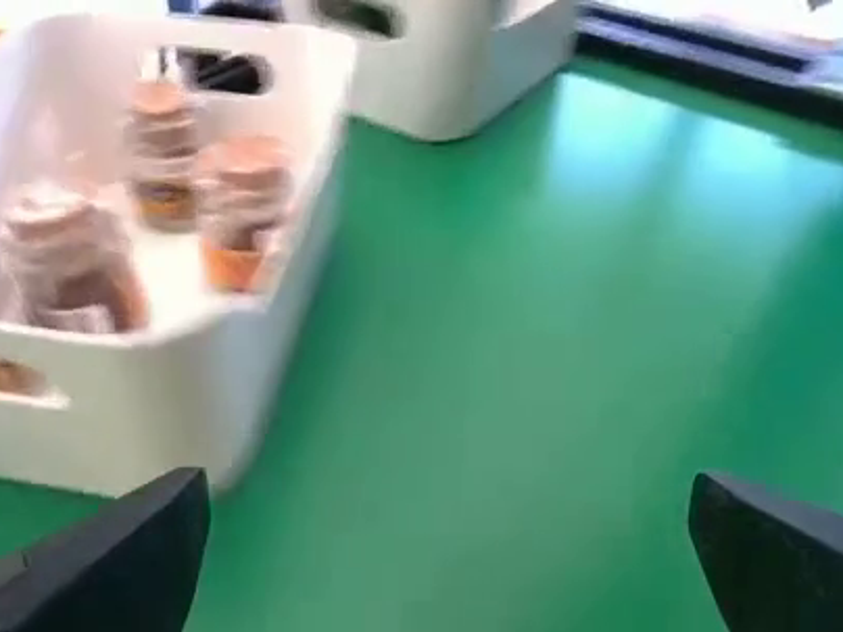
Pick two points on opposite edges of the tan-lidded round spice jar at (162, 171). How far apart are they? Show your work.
Real size ≈ 6.6 cm
Edge pixels: (162, 80), (162, 230)
Apparent size = 230 - 80 = 150 px
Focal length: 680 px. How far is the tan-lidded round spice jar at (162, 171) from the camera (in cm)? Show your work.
Distance from the camera = focal length · real size / apparent size = 680 · 6.6 / 150 = 29.9 cm
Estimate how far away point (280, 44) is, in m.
0.290
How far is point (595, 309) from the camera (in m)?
0.293
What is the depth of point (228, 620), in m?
0.196
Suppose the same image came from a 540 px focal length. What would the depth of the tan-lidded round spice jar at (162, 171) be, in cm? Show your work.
Distance from the camera = focal length · real size / apparent size = 540 · 6.6 / 150 = 23.8 cm
